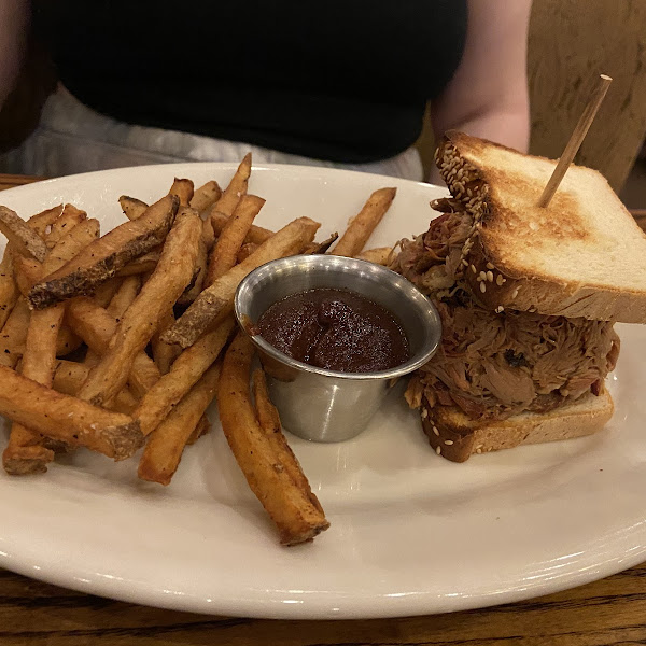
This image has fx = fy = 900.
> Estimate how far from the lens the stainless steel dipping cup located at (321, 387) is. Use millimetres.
281 millimetres.
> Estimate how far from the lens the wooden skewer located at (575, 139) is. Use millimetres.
299 millimetres.
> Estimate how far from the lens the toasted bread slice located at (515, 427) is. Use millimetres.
305 millimetres.
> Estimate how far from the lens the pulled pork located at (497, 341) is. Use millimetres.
297 millimetres.
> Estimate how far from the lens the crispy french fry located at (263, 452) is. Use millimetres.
257 millimetres.
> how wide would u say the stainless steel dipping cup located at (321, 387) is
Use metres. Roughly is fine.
0.06 metres.
